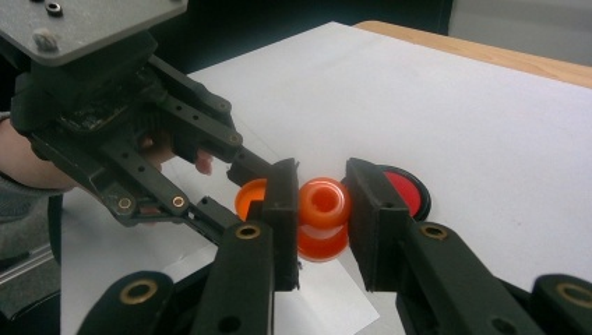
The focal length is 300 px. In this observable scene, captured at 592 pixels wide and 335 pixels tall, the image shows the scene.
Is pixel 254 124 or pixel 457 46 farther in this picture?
pixel 457 46

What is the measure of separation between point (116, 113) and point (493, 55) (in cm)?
49.5

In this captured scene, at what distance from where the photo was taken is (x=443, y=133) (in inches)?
11.42

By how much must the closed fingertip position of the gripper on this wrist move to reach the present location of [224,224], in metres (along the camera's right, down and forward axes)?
(-0.042, 0.020, 0.027)

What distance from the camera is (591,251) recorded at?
0.184 metres

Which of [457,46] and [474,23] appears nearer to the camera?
[457,46]

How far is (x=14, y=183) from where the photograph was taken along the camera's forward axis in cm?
17.9

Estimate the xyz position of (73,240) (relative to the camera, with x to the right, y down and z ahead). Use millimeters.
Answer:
(-187, 62, 253)

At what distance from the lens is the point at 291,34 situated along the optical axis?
2.046 feet

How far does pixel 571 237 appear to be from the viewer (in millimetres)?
193

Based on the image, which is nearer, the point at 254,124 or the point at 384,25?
the point at 254,124

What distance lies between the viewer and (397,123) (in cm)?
31.2

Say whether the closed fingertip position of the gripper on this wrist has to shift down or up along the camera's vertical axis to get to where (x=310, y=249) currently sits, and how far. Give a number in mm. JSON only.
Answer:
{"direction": "down", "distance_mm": 20}

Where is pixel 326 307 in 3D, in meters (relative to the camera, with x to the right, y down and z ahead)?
(0.018, 0.085, 0.182)

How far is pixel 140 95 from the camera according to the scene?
0.149 meters

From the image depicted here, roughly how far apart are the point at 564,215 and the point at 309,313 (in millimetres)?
185

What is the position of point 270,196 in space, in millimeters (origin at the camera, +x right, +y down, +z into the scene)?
(-7, 8, 80)

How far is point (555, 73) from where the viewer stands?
37.7 cm

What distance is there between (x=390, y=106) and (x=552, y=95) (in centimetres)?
16.2

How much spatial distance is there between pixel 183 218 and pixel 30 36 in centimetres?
8.5

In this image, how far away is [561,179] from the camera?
0.229 m

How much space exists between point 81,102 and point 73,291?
6.43 inches

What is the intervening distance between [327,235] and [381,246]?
2.3 centimetres

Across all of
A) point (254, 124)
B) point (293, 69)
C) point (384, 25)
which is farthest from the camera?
point (384, 25)

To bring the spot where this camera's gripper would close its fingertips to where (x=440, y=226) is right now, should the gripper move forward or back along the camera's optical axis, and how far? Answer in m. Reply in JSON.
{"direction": "back", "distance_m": 0.040}

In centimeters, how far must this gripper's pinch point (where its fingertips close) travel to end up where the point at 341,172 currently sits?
16.0

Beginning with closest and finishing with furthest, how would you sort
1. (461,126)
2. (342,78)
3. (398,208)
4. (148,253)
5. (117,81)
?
(398,208)
(117,81)
(148,253)
(461,126)
(342,78)
